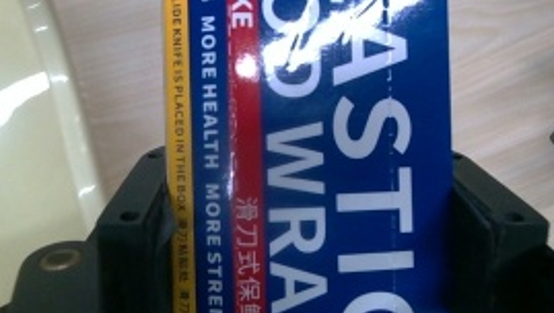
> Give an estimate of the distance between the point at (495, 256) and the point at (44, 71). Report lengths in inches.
12.2 inches
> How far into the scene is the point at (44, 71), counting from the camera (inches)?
11.8 inches
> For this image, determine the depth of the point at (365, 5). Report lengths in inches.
3.2 inches
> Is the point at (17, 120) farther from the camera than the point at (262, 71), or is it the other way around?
the point at (17, 120)
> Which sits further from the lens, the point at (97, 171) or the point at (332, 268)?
the point at (97, 171)
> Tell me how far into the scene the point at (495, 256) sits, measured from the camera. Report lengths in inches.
2.9 inches
